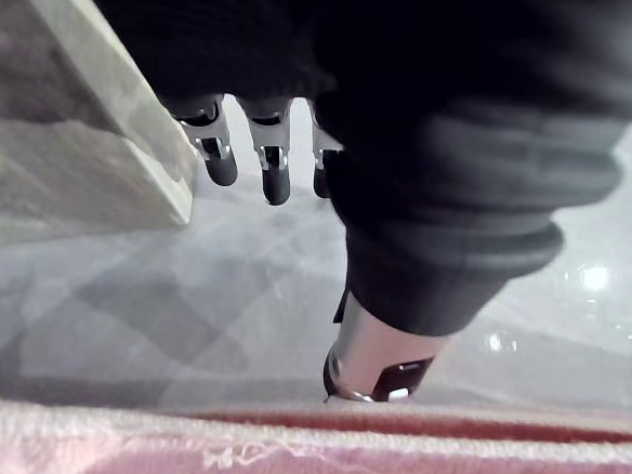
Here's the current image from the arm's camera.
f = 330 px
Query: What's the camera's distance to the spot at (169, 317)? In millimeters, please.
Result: 118 mm
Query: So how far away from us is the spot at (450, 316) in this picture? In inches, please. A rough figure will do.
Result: 3 in
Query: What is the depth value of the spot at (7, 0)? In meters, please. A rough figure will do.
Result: 0.07 m
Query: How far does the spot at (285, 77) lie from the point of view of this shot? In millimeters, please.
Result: 69 mm
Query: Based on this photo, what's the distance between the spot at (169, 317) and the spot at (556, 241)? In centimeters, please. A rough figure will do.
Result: 12 cm
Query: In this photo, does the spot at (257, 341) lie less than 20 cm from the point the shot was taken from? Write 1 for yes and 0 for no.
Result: 1
